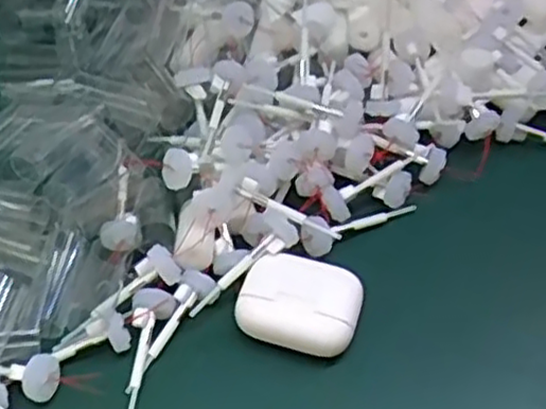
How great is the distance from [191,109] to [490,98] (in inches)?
6.73

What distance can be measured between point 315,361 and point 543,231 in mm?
154

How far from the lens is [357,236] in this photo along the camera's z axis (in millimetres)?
401

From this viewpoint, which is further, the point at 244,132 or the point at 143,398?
the point at 244,132

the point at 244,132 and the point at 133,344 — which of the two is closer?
the point at 133,344

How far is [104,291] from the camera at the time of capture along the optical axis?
14.81 inches

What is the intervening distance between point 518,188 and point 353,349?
14.7cm

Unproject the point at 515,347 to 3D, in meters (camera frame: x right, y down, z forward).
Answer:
(0.122, 0.072, 0.379)

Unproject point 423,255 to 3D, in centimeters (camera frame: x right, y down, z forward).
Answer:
(8.1, 2.8, 40.6)

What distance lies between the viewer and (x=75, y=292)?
0.373 m

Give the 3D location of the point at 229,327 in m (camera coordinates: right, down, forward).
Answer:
(-0.021, 0.060, 0.364)

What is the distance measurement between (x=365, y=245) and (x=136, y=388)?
0.464ft

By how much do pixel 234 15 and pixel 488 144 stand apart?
16.5 cm

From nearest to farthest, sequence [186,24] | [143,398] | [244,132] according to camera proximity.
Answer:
[143,398] < [244,132] < [186,24]

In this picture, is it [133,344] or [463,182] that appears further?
[463,182]

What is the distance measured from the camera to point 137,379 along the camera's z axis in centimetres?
34.7

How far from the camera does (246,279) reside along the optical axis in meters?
0.368

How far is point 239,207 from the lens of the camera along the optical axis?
1.271ft

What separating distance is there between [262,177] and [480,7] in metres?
0.189

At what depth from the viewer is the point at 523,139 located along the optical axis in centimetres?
44.8

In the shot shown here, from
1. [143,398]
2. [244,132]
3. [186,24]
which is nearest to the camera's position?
[143,398]

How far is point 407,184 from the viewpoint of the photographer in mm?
415

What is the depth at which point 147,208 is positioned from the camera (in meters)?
0.396
